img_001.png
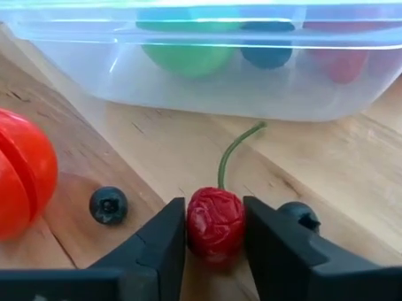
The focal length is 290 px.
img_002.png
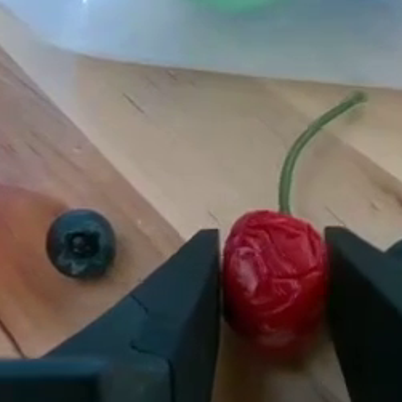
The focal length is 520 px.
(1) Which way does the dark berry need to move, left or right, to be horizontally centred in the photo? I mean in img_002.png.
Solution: Right.
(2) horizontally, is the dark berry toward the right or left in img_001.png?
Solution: Left.
